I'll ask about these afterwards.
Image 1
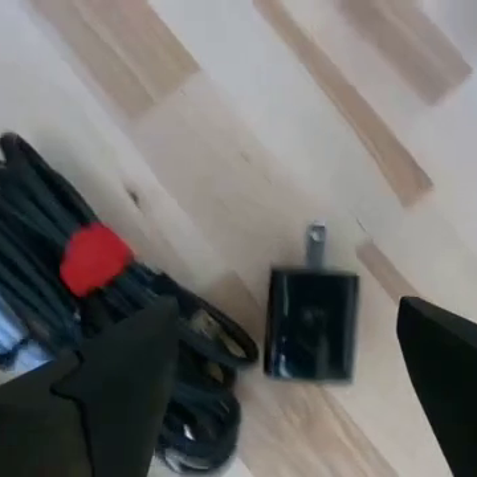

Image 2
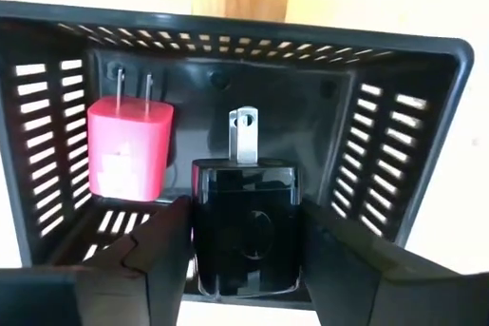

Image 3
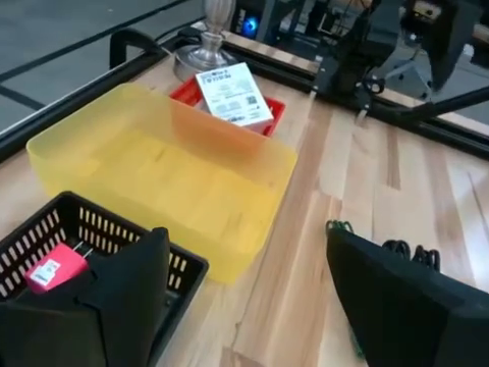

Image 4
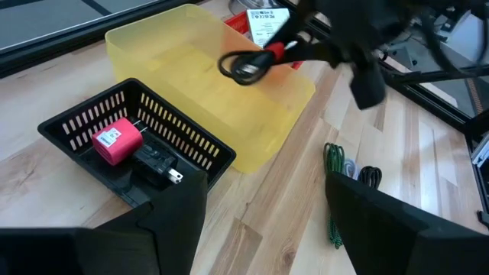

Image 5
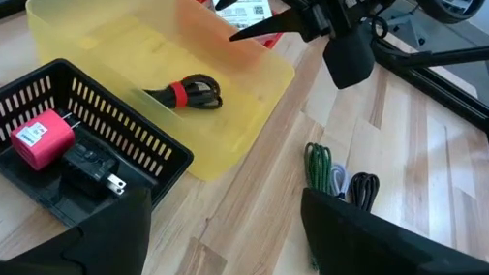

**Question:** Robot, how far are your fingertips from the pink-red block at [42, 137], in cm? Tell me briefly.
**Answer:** About 20.6cm from the pink-red block at [42, 137].

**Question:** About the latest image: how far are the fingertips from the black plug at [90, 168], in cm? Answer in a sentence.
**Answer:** It's 18.0cm.

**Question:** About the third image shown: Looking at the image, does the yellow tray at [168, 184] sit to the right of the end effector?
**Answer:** No.

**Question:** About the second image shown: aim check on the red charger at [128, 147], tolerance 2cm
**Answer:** No.

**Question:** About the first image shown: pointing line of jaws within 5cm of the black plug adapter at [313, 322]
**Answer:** Yes.

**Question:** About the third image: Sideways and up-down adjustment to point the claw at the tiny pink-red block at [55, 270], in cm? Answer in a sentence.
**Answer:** Correction is 14.8cm to the left and 10.3cm down.

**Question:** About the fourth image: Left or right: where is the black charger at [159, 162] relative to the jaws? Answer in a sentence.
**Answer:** Pretty sure it's left.

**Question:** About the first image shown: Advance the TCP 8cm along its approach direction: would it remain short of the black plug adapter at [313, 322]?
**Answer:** No.

